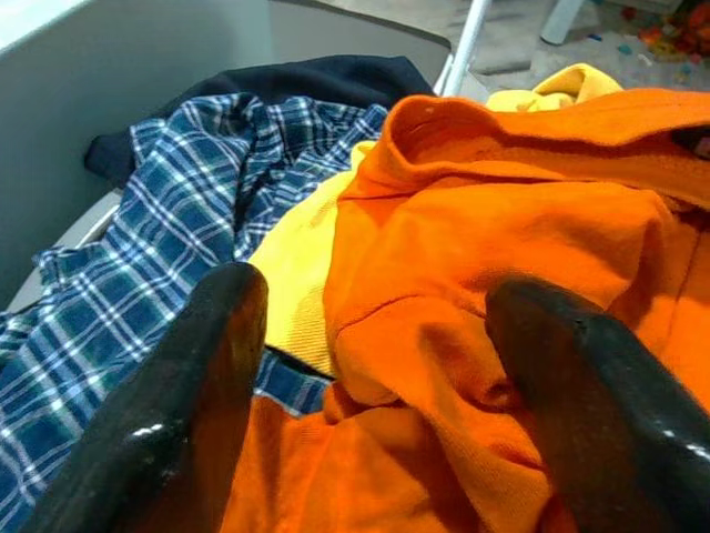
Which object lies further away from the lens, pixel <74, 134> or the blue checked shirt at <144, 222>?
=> Pixel <74, 134> is more distant.
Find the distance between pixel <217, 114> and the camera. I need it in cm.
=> 19.9 cm.
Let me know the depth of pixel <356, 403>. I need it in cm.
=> About 11.1 cm from the camera.
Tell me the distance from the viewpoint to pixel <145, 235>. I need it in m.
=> Approximately 0.168 m.
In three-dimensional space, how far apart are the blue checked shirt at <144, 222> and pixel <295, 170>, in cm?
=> Somewhere around 7.1 cm.
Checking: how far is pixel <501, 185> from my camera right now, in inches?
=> Its depth is about 5.3 in.
